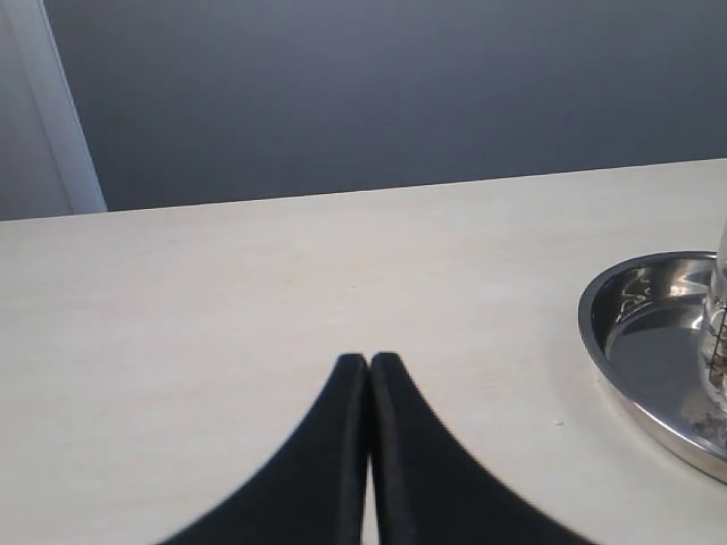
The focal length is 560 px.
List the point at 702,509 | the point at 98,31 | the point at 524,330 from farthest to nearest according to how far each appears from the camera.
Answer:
the point at 98,31
the point at 524,330
the point at 702,509

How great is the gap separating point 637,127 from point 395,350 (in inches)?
32.34

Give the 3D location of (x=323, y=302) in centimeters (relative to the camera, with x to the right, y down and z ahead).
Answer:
(-3.4, 4.9, 49.3)

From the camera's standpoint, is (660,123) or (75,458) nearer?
(75,458)

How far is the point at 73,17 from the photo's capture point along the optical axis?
904mm

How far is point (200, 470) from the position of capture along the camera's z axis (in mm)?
344

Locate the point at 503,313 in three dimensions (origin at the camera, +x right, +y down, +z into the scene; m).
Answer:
(0.118, 0.055, 0.465)

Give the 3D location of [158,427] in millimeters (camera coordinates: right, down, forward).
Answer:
(-136, 120, 376)

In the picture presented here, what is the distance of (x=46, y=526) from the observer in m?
0.315

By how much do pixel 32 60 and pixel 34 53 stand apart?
1.3 centimetres

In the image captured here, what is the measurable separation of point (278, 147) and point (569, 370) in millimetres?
733

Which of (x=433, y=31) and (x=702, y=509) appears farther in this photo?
(x=433, y=31)

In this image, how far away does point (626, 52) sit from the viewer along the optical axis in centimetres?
96.0

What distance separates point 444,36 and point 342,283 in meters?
0.583

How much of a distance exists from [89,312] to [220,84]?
0.570m

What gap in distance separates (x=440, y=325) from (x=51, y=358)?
310mm

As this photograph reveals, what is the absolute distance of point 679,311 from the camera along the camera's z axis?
446 mm

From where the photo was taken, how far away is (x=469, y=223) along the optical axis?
2.004ft

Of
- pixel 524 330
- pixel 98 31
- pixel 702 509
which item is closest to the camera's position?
pixel 702 509

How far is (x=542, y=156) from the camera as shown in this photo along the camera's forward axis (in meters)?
1.043

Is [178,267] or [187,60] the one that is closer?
[178,267]

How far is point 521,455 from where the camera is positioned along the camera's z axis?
341 mm

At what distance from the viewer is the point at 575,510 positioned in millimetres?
309
